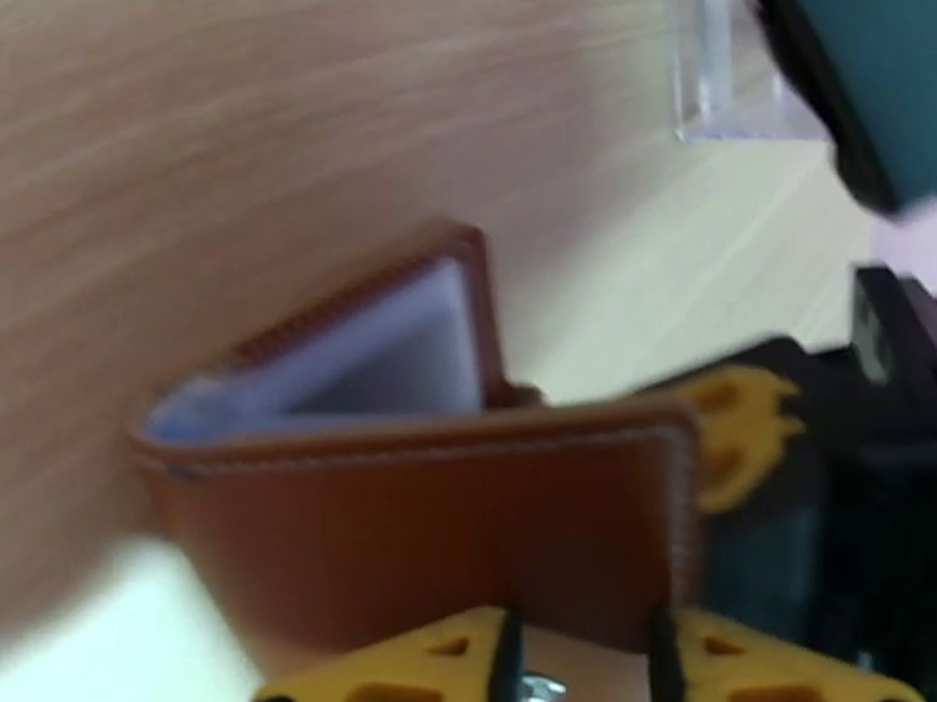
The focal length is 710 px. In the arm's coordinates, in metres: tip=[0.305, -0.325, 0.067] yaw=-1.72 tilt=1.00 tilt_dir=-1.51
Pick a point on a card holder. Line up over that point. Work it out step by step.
Card holder: pixel (355, 479)
Going straight down, the gripper lands at: (589, 631)
Error right in the picture ≈ -0.018 m
Error up in the picture ≈ 0.029 m
Picture right, in the arm's axes = (cos(yaw), sin(yaw)) = (cos(-1.72), sin(-1.72)) = (-0.149, -0.989)
Picture up, in the arm's axes = (-sin(yaw), cos(yaw)) = (0.989, -0.149)
Move = error right * picture right + error up * picture up = -0.018 * (-0.149, -0.989) + 0.029 * (0.989, -0.149) = (0.031, 0.013) m
Target = tip + move = (0.305, -0.325) + (0.031, 0.013) = (0.336, -0.312) m
Distance to move = sqrt(0.031^2 + 0.013^2) = 0.034 m
Lined up already (within 0.02 m)? 0.034 >= 0.02, so no
